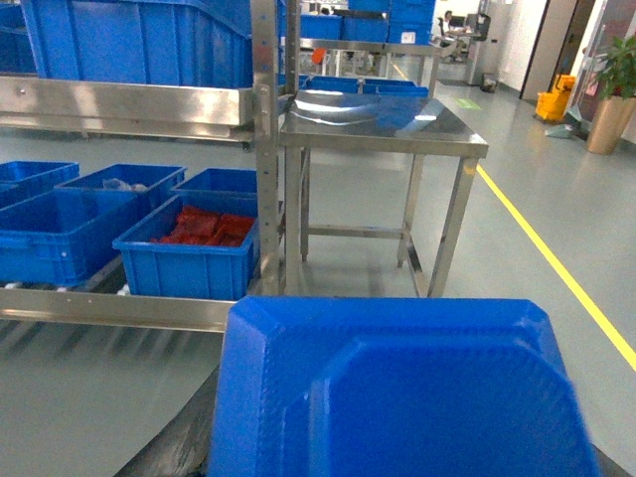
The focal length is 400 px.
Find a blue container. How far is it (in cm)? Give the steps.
Position in the image: (160, 268)
Opposite edges: (114, 246), (258, 246)
Apparent span = 258 - 114 = 144 px
Physical span ≈ 37.7 cm
Distance from the camera = focal length · physical span / apparent span = 400 · 37.7 / 144 = 104.7 cm
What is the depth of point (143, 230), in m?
1.182
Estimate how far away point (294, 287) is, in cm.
132.1
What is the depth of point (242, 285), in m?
1.105
